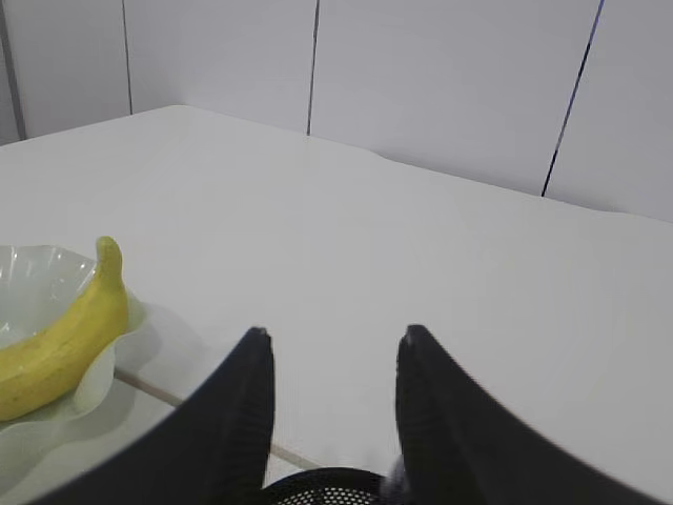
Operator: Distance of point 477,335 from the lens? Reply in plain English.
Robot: It's about 17.2 inches away.
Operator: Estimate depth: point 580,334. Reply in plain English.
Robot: 17.9 inches, roughly.
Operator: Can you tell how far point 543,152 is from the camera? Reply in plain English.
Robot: Close to 29.2 inches.
